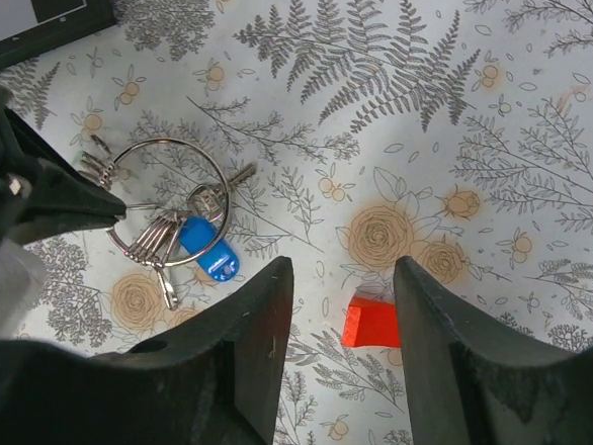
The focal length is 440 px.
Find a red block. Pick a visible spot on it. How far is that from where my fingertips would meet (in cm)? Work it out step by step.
Where the fingertips would meet: at (342, 265), depth: about 14.9 cm
Red block: at (371, 330), depth: about 26.5 cm
Forward = object depth - fingertip depth = 26.5 - 14.9 = 11.6 cm
Right of the fingertips: about 1.7 cm
Down from the fingertips: about 5.4 cm
Total distance = sqrt(forward^2 + right^2 + down^2) = sqrt(11.6^2 + 1.7^2 + 5.4^2) = 12.9 cm
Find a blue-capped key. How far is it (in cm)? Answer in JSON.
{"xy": [220, 262], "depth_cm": 28.9}
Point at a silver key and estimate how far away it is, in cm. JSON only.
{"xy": [205, 203], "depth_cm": 29.4}
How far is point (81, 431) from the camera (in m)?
0.038
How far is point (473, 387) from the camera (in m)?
0.057
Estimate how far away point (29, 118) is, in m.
0.308
